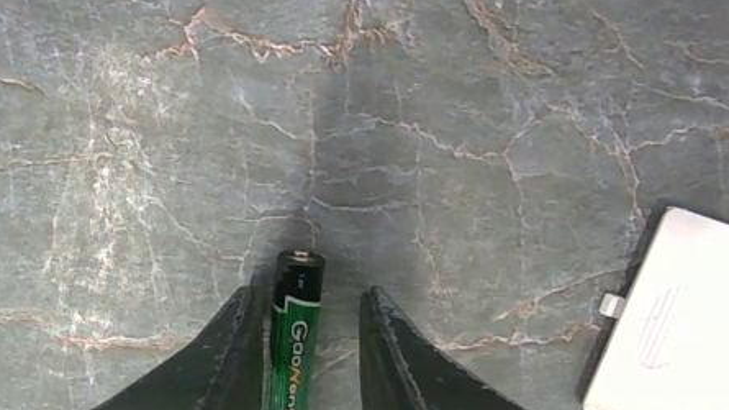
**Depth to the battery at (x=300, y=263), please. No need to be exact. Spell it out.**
six inches

